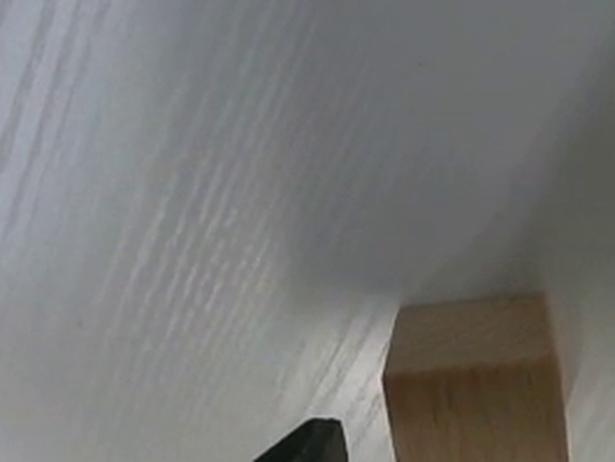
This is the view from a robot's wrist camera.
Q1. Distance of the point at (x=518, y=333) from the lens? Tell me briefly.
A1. The depth of the point at (x=518, y=333) is 15.5 cm.

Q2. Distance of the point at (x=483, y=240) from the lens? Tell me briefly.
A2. The depth of the point at (x=483, y=240) is 16.9 cm.

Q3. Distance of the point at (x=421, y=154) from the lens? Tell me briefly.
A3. The depth of the point at (x=421, y=154) is 16.7 cm.

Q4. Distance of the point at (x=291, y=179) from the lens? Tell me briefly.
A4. The depth of the point at (x=291, y=179) is 17.3 cm.

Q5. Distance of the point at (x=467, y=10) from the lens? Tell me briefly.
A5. The depth of the point at (x=467, y=10) is 15.8 cm.

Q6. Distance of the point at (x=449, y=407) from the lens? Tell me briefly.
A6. The depth of the point at (x=449, y=407) is 15.0 cm.

